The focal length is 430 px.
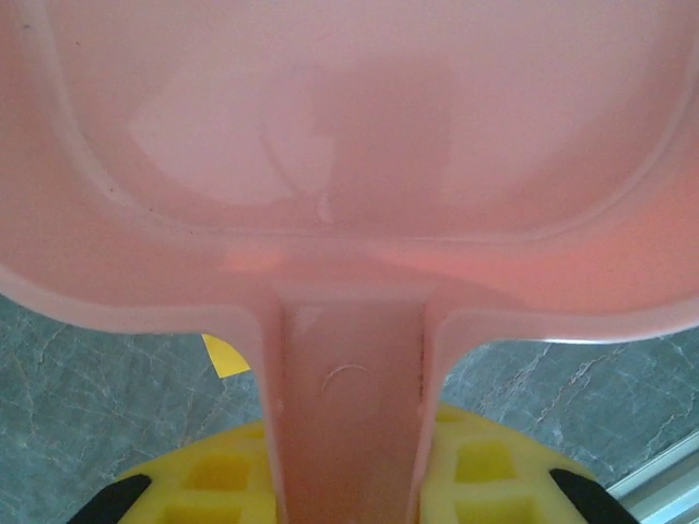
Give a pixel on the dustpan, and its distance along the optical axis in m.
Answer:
[350, 142], 0.082 m

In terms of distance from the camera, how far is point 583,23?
2.89 inches

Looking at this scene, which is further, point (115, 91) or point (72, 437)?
point (72, 437)

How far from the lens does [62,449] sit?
0.876ft

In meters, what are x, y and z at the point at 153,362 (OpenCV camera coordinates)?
(-0.112, 0.058, 0.250)

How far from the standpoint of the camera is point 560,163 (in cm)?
8.0

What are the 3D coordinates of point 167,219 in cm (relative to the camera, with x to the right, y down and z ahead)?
(-3.5, -0.9, 8.5)

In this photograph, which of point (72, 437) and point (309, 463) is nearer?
point (309, 463)

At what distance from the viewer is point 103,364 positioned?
0.253 metres

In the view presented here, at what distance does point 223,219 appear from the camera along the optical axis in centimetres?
8.5

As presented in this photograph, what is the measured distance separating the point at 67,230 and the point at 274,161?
0.126 ft

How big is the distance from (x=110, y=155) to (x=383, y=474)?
3.04 inches

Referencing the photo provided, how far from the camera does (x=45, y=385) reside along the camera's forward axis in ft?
0.848

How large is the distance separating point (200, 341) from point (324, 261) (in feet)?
0.634

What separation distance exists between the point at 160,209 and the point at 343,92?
0.139ft

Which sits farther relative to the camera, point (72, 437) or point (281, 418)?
point (72, 437)

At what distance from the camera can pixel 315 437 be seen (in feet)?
0.220

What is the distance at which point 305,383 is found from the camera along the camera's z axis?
6.5 centimetres
